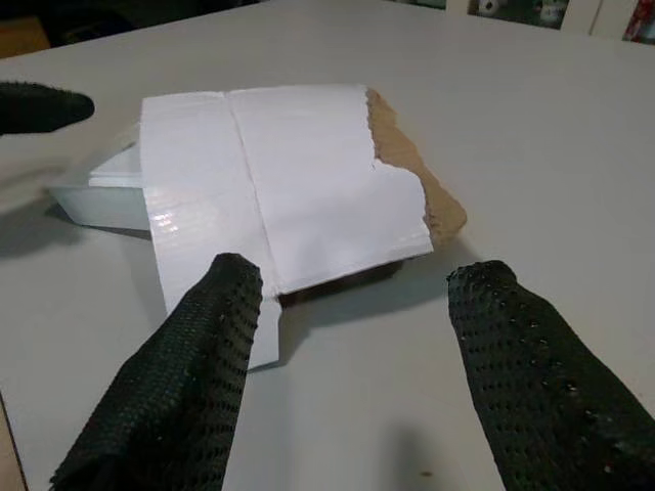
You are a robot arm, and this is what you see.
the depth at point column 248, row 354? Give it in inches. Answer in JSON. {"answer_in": 3.4}
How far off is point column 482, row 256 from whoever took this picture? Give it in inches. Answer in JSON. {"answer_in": 8.6}
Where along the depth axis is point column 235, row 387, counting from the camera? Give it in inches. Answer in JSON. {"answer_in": 3.0}
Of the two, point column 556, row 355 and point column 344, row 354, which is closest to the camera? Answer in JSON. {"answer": "point column 556, row 355"}
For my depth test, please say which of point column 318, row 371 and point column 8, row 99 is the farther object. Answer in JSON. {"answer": "point column 8, row 99"}
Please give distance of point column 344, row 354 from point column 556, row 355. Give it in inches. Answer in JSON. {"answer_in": 4.8}
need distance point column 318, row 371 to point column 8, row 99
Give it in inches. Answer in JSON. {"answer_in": 8.7}
